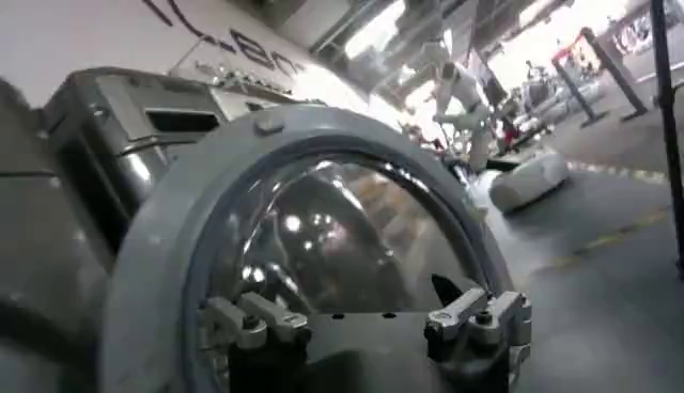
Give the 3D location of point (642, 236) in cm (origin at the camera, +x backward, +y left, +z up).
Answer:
(-138.1, -118.4, -14.0)

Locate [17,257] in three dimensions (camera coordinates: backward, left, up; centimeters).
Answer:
(-32.0, 29.7, -5.2)

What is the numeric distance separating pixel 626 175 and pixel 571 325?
1.483m

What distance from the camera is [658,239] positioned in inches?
51.10

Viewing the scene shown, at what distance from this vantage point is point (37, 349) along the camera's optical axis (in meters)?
0.309

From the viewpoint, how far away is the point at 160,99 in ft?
1.778

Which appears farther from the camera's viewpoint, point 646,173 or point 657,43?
point 646,173

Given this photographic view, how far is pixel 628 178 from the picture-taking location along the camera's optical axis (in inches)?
81.16

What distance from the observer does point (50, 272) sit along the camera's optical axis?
0.333 meters

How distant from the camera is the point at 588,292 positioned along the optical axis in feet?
4.152

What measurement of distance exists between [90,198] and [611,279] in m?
1.538

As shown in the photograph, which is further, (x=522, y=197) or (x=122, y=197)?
(x=522, y=197)

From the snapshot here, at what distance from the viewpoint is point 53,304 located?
32.1 centimetres

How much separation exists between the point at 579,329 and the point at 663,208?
80.8 cm

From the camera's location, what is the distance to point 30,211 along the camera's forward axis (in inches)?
13.83

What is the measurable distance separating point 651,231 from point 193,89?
169.7 cm

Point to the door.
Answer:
(160, 246)
